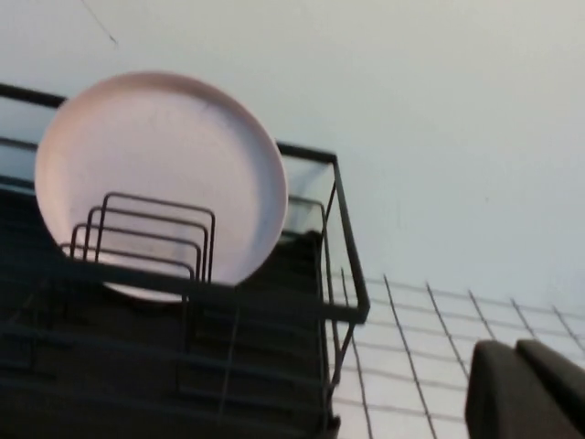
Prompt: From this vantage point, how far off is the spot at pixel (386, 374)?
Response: 15.5 inches

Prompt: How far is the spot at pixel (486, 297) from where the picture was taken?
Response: 20.9 inches

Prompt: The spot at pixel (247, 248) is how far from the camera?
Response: 15.4 inches

